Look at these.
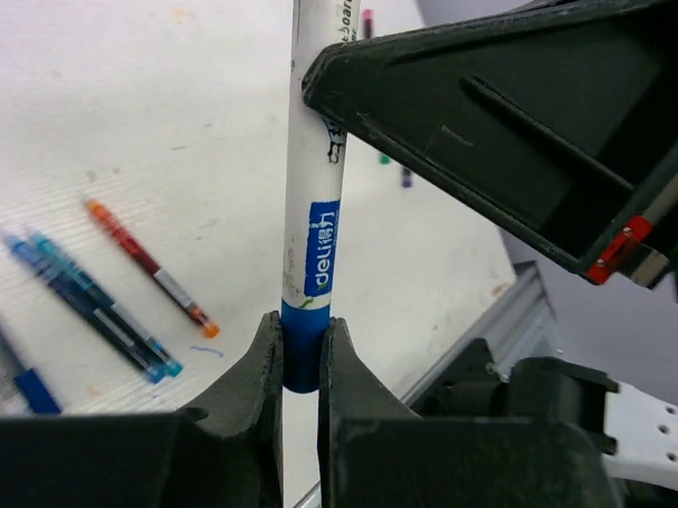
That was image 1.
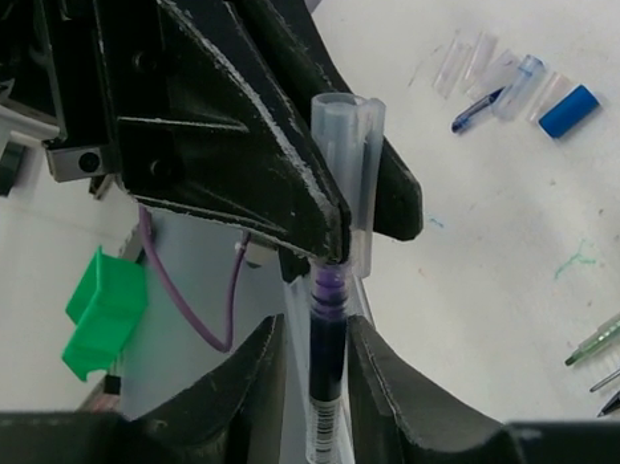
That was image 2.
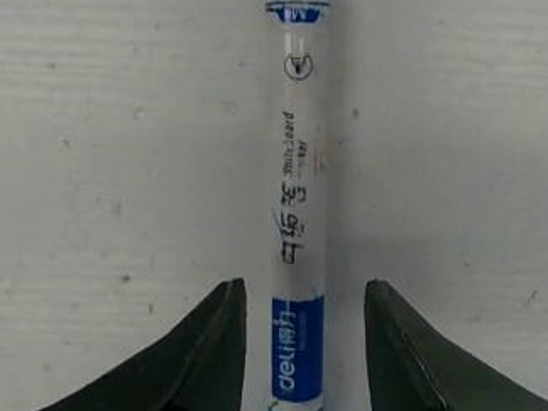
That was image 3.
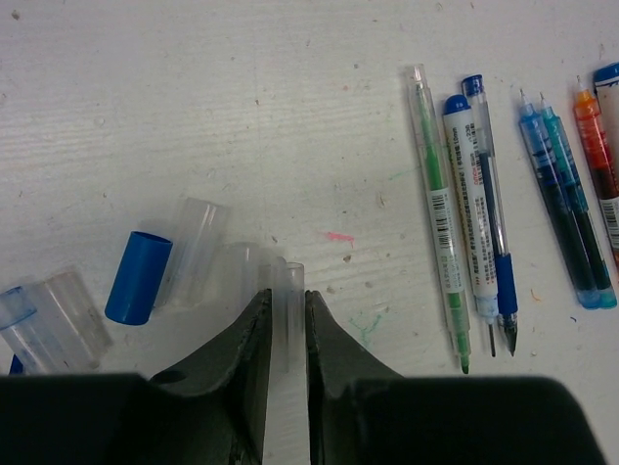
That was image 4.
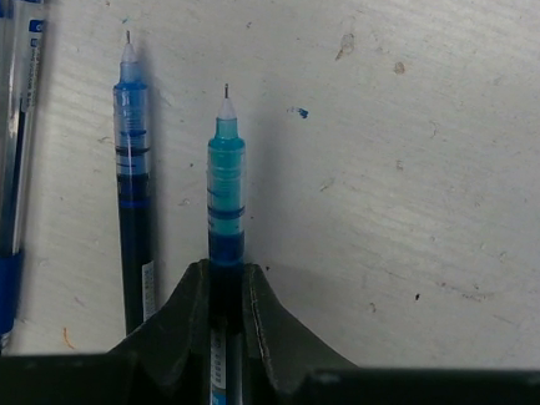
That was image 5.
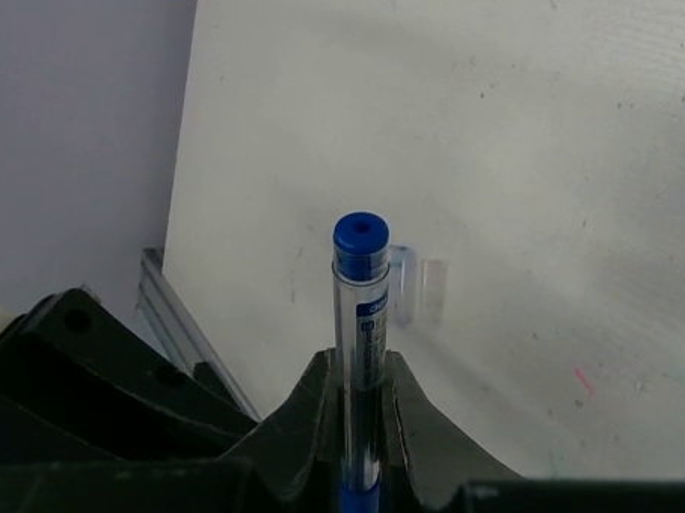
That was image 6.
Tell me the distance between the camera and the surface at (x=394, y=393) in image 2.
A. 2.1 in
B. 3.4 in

B. 3.4 in

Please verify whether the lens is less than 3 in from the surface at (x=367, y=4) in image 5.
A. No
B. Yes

A. No

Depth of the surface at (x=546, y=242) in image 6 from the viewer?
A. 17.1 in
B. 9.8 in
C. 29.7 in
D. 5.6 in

B. 9.8 in

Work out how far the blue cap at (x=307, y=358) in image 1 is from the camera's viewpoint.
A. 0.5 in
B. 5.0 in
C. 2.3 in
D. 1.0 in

B. 5.0 in

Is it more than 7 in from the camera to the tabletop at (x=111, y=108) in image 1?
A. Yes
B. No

A. Yes

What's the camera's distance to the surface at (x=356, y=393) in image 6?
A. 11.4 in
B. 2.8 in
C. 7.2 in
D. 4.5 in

D. 4.5 in

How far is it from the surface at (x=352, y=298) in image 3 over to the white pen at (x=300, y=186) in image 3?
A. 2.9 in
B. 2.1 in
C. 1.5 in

C. 1.5 in

